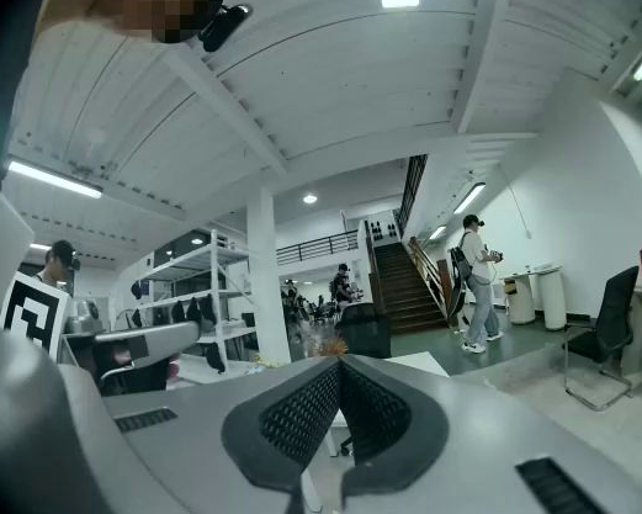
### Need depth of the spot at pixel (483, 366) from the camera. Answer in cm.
121.0 centimetres

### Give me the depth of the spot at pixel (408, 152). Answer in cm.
168.7 centimetres

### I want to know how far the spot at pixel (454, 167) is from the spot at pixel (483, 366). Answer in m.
2.555 metres

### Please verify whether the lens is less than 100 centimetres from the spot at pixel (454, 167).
No

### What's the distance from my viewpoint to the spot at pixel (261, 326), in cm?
176.2 centimetres

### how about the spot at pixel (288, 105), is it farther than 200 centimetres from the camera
No

